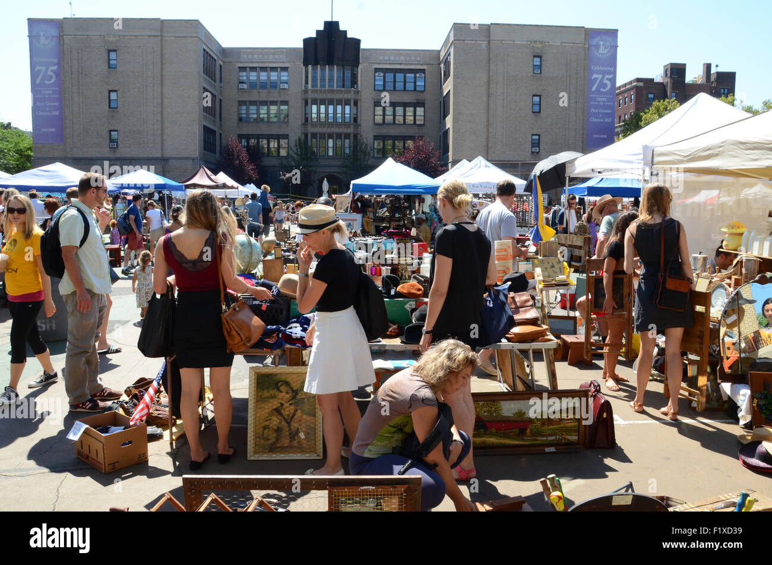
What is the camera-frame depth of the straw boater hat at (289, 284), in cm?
606.6
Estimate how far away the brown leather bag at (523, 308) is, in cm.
535.9
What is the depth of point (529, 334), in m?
4.98
